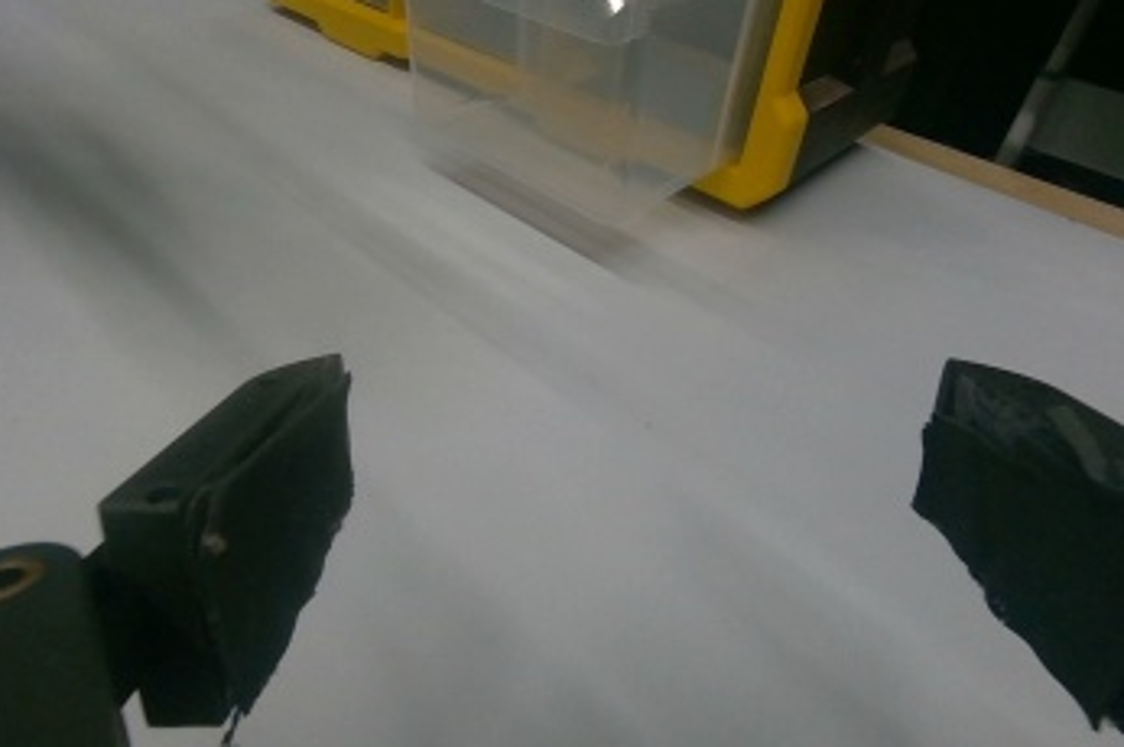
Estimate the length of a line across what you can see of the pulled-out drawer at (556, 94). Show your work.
Physical span ≈ 13.5 cm
Endpoints: (417, 94), (752, 94)
Apparent span = 752 - 417 = 335 px
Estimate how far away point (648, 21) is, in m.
0.209
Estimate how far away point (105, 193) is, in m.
0.286
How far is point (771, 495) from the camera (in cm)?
19.7
